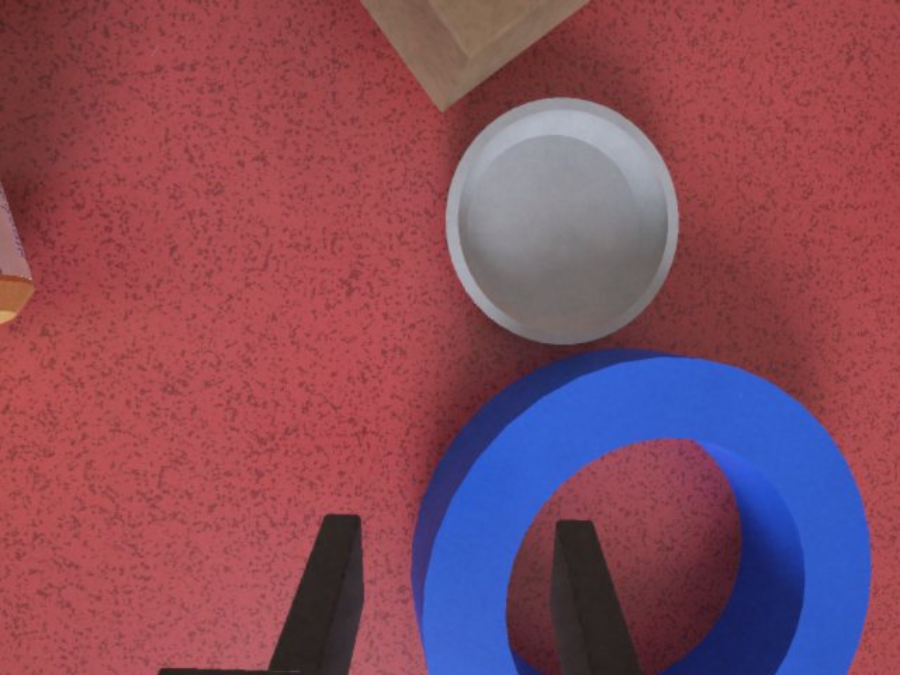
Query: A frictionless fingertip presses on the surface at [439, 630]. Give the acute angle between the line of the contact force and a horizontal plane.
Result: 90 degrees
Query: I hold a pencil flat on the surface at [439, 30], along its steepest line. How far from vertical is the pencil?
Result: 1 degree
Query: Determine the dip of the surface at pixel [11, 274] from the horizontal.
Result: 86 degrees
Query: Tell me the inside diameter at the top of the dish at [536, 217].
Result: 5.3cm
